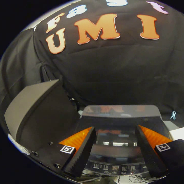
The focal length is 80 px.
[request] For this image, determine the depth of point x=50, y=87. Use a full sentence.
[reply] The depth at point x=50, y=87 is 0.287 m.
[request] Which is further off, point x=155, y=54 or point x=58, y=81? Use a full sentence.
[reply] Of point x=155, y=54 and point x=58, y=81, the camera is farther from point x=155, y=54.
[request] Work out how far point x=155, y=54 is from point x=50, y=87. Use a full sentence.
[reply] The estimated distance from point x=50, y=87 to point x=155, y=54 is 0.747 m.
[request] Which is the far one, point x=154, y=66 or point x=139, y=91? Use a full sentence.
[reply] Comparing point x=154, y=66 with point x=139, y=91, the object at greater depth is point x=139, y=91.
